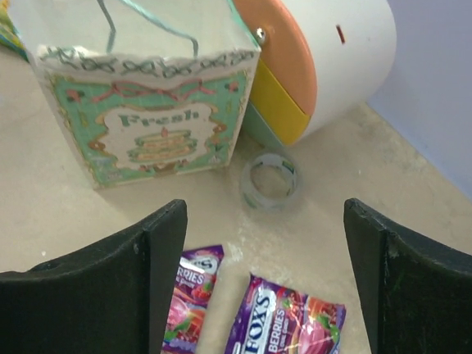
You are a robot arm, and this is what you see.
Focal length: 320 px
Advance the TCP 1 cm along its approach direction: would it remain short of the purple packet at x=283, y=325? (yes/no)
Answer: Yes
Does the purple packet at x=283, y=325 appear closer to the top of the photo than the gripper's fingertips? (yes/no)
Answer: No
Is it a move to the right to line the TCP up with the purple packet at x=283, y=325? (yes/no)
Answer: Yes
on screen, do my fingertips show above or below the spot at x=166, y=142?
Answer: Below
